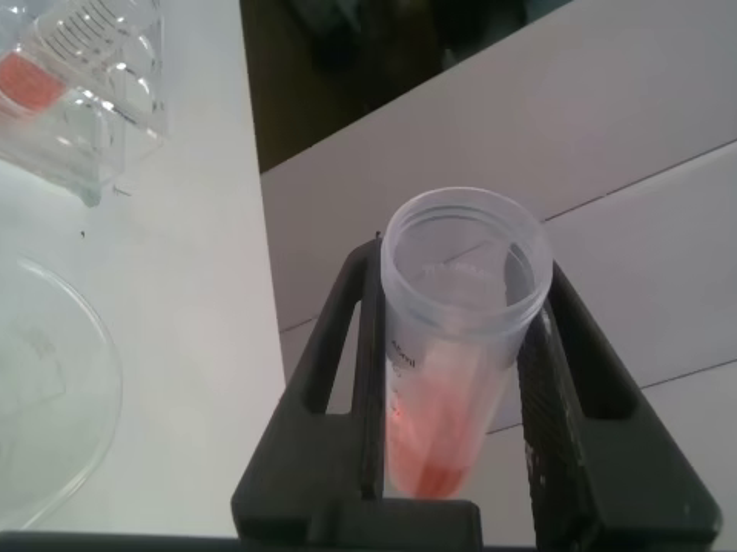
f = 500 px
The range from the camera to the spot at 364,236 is 1.247 metres.
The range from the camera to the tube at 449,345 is 0.102 metres.
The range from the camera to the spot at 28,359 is 0.245 metres.
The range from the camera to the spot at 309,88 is 2.828 metres.
